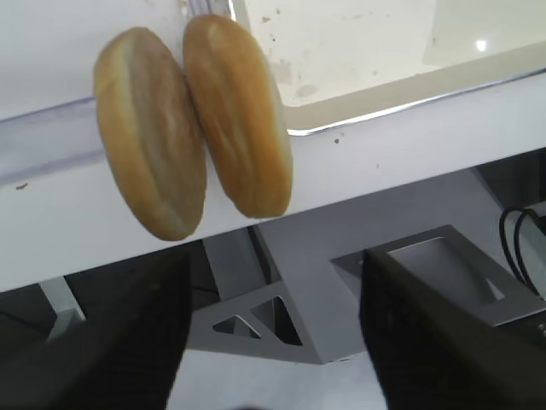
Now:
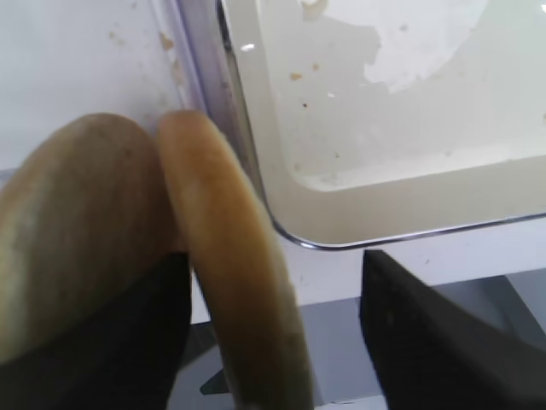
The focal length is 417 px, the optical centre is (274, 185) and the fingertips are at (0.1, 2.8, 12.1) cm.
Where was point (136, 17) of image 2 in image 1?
out of view
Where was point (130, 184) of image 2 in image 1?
[167, 76]
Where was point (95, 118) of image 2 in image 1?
[141, 29]
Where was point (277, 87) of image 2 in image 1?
[255, 27]
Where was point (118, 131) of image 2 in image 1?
[154, 41]
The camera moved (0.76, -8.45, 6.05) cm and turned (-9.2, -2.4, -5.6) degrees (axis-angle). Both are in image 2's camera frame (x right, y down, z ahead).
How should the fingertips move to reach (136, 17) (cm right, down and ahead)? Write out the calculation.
Match in image 1: out of view, so can't triangulate
Estimated depth ≈ 13.3 cm
Right of the camera = (x - centre x) * depth / focal length = (136 - 274) * 13.3 / 417 = -4.4 cm
Down from the camera = (y - centre y) * depth / focal length = (17 - 185) * 13.3 / 417 = -5.4 cm
Offset = (right, down, depth) - fingertips = (-4.4, -5.4, 13.3) - (0.1, 2.8, 12.1) = (-4.5, -8.2, 1.2) cm
If I closed now, would that point be between the fingertips? no
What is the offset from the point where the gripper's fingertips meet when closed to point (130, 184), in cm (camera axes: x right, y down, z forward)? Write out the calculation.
Match in image 1: (167, 76)
Lens distortion: small
Without the rotation = (167, 76) rotated by (9.2, 2.4, 5.6) degrees = (195, -8)
Disparity in y = -8 - 184 = -192 px
Pixels from centre = -8 - 185 = -193 px
Depth = (focal length * move down - pixels from centre * move ahead) / disparity = (417 * (-8.45) - (-193) * 6.05) / (-192) = (-3523.65 - (-1167.65)) / (-192) = -2356 / (-192) = 12.3 cm
Right of the camera = (x - centre x) * depth / focal length = (130 - 274) * 12.3 / 417 = -4.2 cm
Down from the camera = (y - centre y) * depth / focal length = (184 - 185) * 12.3 / 417 = 0.0 cm
Offset = (right, down, depth) - fingertips = (-4.2, 0.0, 12.3) - (0.1, 2.8, 12.1) = (-4.3, -2.8, 0.2) cm
If I closed now, would that point be between the fingertips? no
